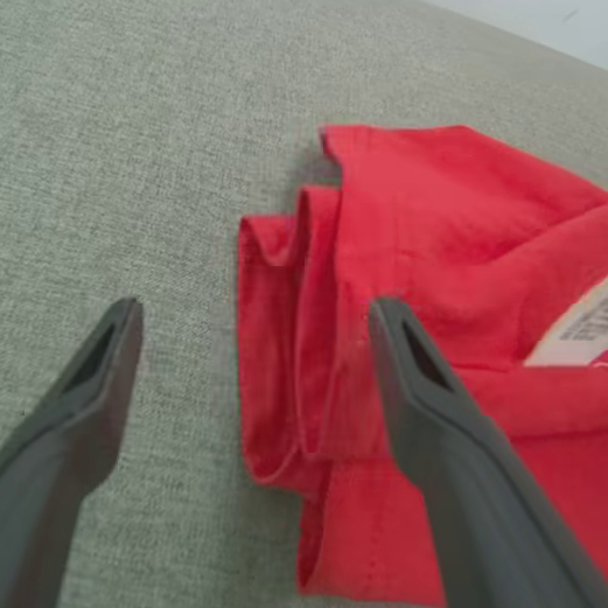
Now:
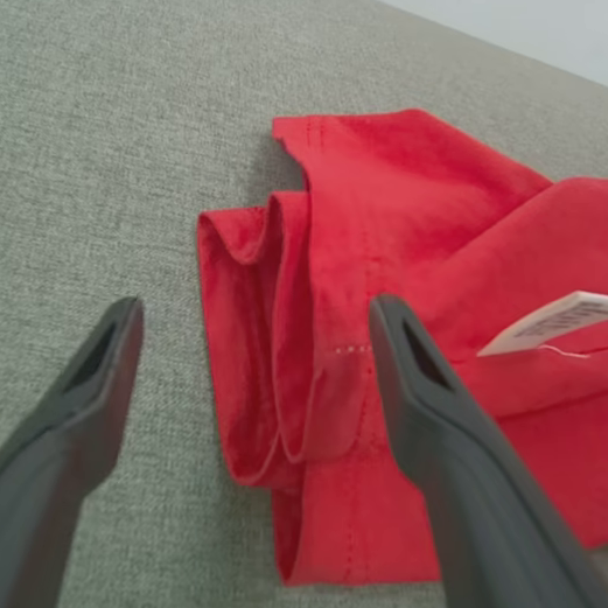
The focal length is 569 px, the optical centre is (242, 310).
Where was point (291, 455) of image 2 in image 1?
moved
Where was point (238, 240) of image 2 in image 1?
moved
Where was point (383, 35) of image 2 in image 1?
[511, 61]
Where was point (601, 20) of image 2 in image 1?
out of view
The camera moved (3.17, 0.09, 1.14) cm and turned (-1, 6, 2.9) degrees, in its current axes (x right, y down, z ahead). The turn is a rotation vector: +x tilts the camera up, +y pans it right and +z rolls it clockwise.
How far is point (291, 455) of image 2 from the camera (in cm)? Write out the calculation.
Same point in image 1: it moved, so can't triangulate
Depth by eye ~ 12.5 cm
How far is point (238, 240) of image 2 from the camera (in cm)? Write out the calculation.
Same point in image 1: it moved, so can't triangulate
Depth by eye ~ 15.9 cm
